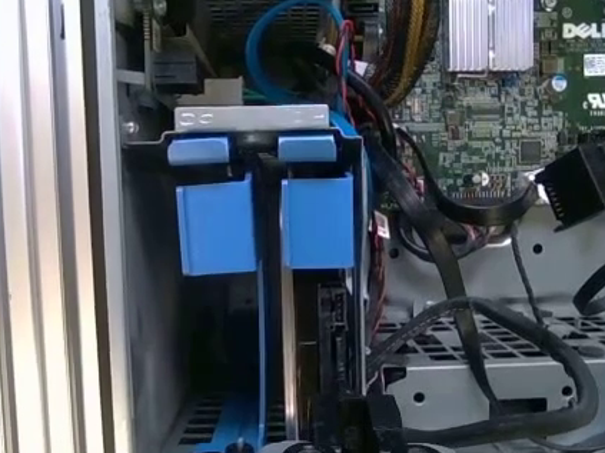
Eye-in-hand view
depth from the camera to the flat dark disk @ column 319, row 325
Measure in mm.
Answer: Approximately 171 millimetres.
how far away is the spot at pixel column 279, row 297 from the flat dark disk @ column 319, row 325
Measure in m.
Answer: About 0.016 metres.
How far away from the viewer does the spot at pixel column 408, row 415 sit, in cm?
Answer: It's roughly 22.3 centimetres from the lens.
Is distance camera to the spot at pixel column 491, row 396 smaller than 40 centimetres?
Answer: Yes.
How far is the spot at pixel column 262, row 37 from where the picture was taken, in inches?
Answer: About 8.9 inches from the camera.
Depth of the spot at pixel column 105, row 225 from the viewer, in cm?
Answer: Around 15.2 centimetres.
